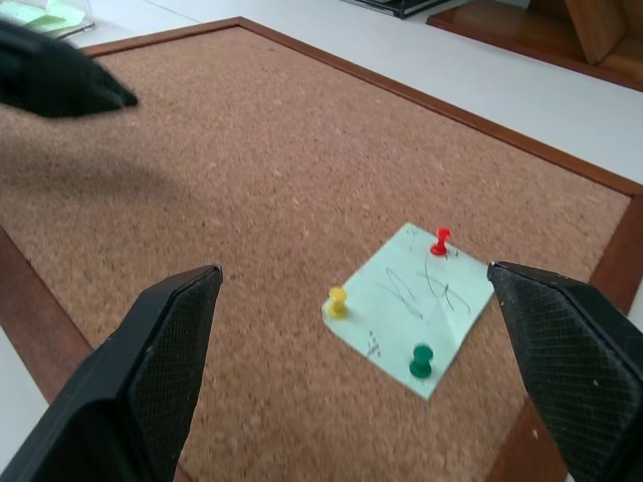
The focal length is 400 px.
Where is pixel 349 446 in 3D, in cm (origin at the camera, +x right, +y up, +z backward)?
(1.0, -6.3, -12.0)

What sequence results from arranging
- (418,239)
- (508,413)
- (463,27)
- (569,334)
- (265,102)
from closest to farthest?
(569,334) → (508,413) → (418,239) → (265,102) → (463,27)

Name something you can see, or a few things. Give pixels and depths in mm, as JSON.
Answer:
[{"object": "red pushpin", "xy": [441, 241], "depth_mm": 177}]

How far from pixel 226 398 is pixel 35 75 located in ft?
0.48

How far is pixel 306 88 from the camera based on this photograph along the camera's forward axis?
0.979 feet

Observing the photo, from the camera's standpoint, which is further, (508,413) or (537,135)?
(537,135)

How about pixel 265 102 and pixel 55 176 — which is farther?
pixel 265 102

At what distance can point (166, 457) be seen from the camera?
0.215 feet

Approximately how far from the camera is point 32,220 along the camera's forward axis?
0.17 metres

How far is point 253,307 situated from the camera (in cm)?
15.3

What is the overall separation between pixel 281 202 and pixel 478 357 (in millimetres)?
114

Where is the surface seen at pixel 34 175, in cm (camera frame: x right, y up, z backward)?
(-14.3, 3.3, -19.8)

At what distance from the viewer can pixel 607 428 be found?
61mm

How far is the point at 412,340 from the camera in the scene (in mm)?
148

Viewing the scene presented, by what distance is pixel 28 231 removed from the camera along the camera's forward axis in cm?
17.1

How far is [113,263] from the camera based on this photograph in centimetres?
16.2

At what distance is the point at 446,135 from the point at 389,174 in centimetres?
6.9

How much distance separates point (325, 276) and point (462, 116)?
0.615 feet
